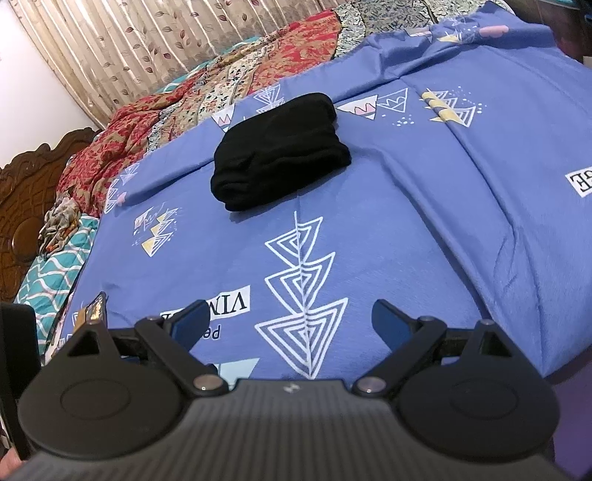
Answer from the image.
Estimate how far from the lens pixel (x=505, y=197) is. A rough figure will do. about 8 inches
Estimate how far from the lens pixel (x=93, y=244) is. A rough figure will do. about 29 inches
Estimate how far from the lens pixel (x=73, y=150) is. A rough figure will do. about 44 inches
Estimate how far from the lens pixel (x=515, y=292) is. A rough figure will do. about 6 inches
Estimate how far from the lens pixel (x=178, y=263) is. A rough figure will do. about 17 inches
